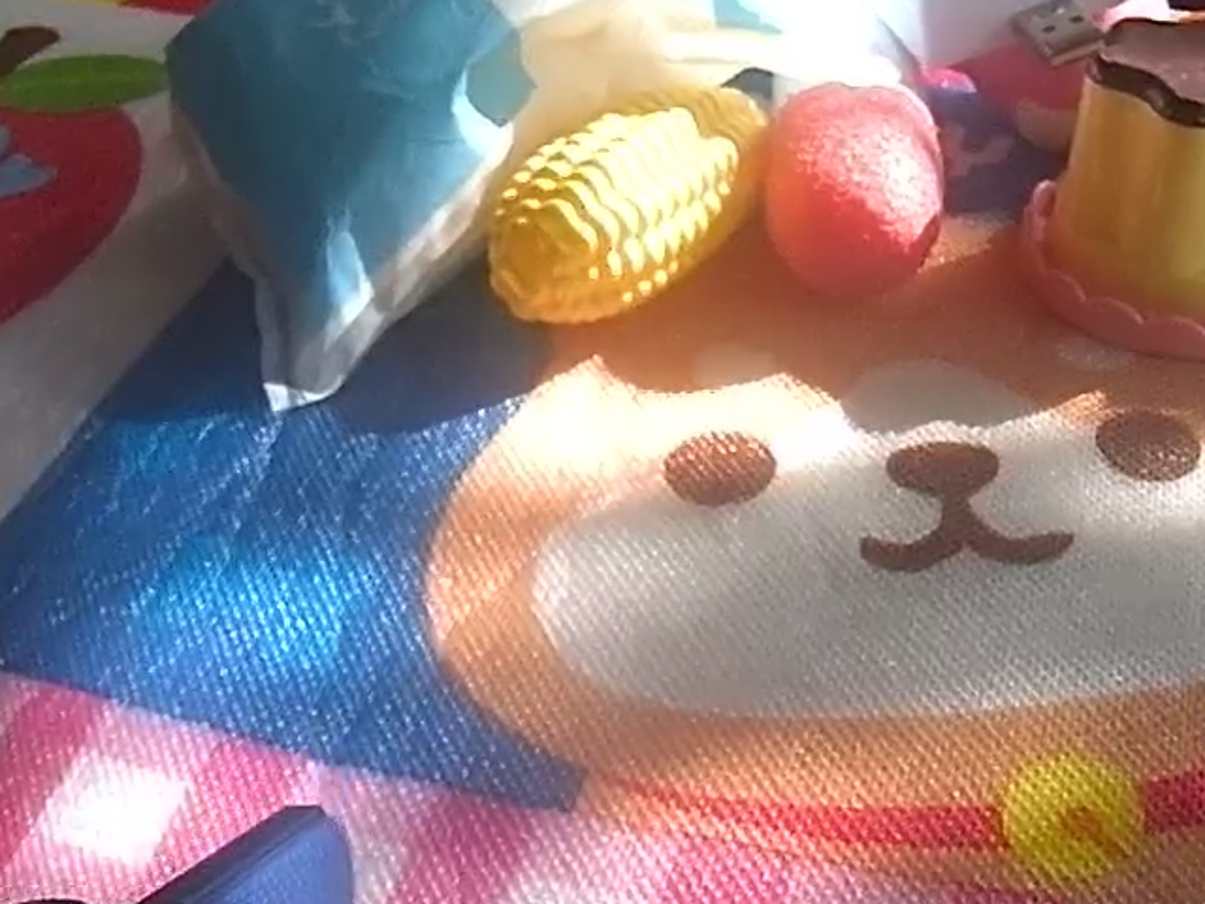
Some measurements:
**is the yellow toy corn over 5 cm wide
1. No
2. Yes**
1

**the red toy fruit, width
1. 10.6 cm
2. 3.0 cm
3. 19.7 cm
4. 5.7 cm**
2

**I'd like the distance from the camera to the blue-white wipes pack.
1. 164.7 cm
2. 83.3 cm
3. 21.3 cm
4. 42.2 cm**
3

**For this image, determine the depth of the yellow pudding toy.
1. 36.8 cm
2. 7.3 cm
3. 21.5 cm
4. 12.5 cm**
3

